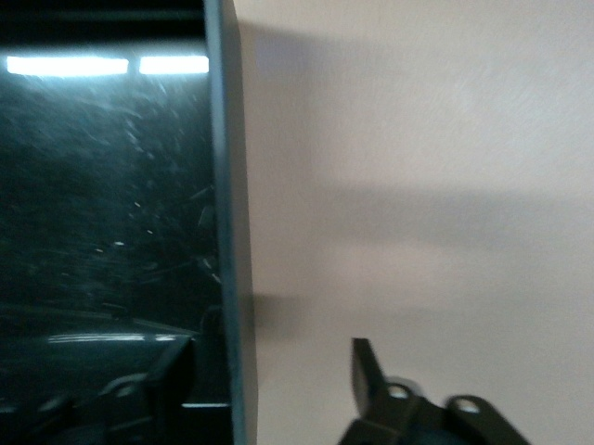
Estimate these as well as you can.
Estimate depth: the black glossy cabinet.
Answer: approximately 19.9 cm
